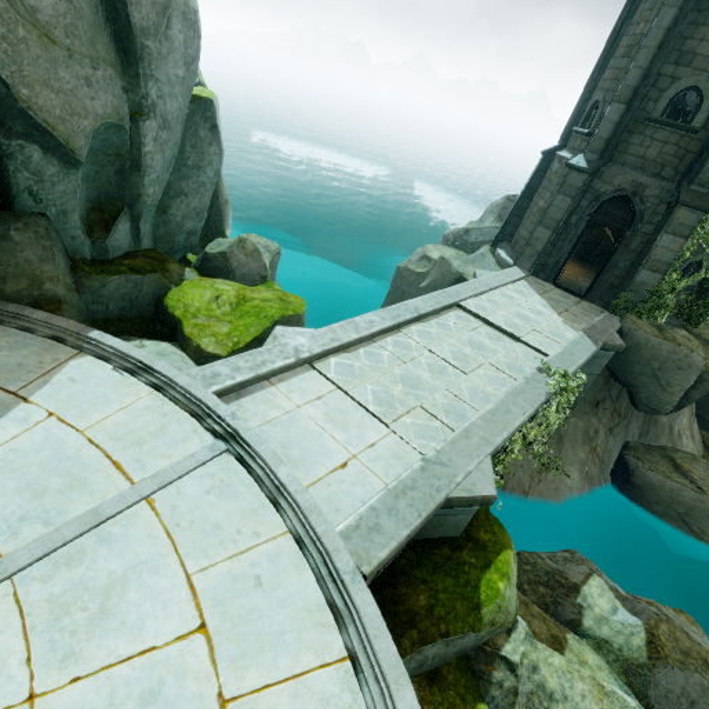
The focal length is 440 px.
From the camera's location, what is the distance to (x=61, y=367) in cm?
648

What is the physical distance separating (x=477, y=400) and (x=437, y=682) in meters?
4.81

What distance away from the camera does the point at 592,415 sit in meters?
16.0

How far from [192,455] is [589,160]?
16.1 meters

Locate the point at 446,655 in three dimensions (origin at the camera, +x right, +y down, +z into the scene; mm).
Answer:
(1278, 4267, 6364)

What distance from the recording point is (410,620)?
242 inches

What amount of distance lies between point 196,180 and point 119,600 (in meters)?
9.71

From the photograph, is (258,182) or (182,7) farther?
(258,182)

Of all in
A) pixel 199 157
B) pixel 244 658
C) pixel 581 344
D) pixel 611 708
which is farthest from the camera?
pixel 581 344

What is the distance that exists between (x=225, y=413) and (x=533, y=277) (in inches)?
561

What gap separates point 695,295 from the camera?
55.2ft

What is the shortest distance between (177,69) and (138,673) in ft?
32.5

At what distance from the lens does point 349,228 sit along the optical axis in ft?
216

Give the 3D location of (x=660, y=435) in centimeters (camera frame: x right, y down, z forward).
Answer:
(1112, 295, 1701)

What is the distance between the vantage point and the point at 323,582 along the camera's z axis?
16.2 feet

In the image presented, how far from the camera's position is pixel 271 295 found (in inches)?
409

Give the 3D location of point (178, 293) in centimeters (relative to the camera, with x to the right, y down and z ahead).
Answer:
(-390, -136, 948)

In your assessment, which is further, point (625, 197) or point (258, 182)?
point (258, 182)

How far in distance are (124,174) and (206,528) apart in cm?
742

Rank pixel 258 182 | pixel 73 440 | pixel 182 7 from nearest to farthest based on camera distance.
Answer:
pixel 73 440
pixel 182 7
pixel 258 182

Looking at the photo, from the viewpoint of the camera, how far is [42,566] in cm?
422

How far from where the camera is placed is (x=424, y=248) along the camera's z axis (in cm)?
2095

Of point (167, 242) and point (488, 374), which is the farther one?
point (167, 242)
